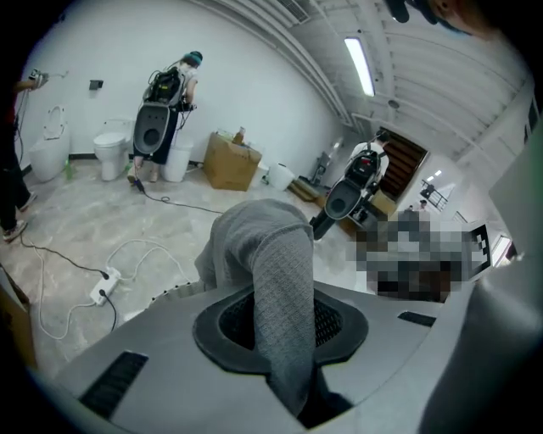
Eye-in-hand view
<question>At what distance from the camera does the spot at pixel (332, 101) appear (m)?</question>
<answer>2.326 meters.</answer>
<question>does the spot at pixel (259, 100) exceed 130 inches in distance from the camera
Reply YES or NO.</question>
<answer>NO</answer>
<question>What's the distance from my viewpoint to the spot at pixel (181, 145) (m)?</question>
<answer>The depth is 1.101 meters.</answer>
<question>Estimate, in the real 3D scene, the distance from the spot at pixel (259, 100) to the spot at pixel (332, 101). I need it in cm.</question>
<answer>It comes to 187.6 centimeters.</answer>
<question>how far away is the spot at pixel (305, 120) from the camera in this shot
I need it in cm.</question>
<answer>It's about 261.4 centimeters away.</answer>
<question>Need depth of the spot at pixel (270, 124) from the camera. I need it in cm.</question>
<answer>221.7 centimeters from the camera.</answer>
